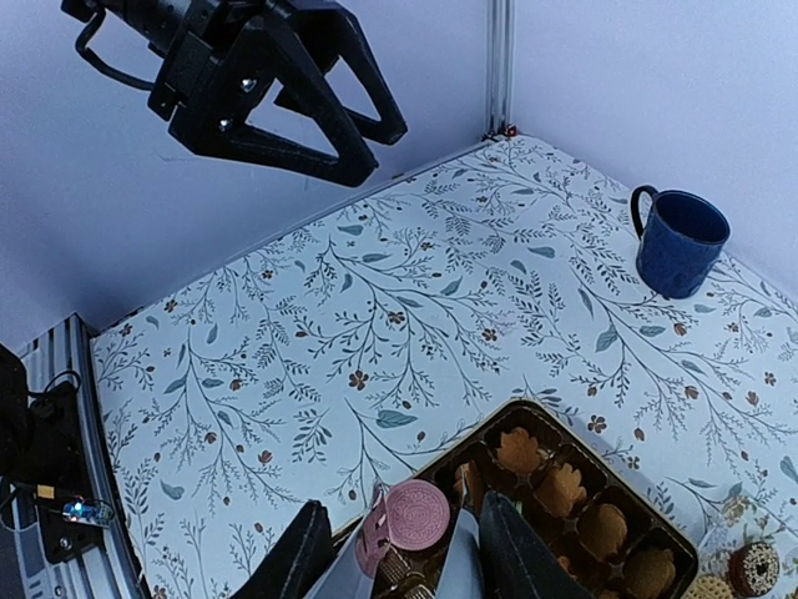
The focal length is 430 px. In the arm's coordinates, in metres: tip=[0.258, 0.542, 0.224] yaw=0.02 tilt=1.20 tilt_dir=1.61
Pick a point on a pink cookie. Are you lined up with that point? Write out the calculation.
Pink cookie: pixel (417, 504)
Spot straight below the gripper: (427, 579)
Gap right in the image ~ -0.004 m
Gap up in the image ~ 0.046 m
Image right, in the arm's axes = (cos(yaw), sin(yaw)) = (cos(0.02), sin(0.02)) = (1.000, 0.020)
Image up, in the arm's axes = (-sin(yaw), cos(yaw)) = (-0.020, 1.000)
Move = gap right * image right + gap up * image up = -0.004 * (1.000, 0.020) + 0.046 * (-0.020, 1.000) = (-0.005, 0.046) m
Target = tip + move = (0.258, 0.542) + (-0.005, 0.046) = (0.253, 0.588) m
Distance to move = sqrt((-0.005)**2 + 0.046**2) = 0.046 m
Lined up (within 0.02 m)? 0.046 >= 0.02, so no
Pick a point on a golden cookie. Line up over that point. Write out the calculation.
Golden cookie: pixel (561, 492)
Spot straight below the gripper: (427, 579)
Gap right in the image ~ 0.092 m
Gap up in the image ~ 0.049 m
Image right, in the arm's axes = (cos(yaw), sin(yaw)) = (cos(0.02), sin(0.02)) = (1.000, 0.020)
Image up, in the arm's axes = (-sin(yaw), cos(yaw)) = (-0.020, 1.000)
Move = gap right * image right + gap up * image up = 0.092 * (1.000, 0.020) + 0.049 * (-0.020, 1.000) = (0.091, 0.051) m
Target = tip + move = (0.258, 0.542) + (0.091, 0.051) = (0.349, 0.593) m
Distance to move = sqrt(0.091**2 + 0.051**2) = 0.104 m
Lined up before the move (within 0.02 m)? 0.104 >= 0.02, so no
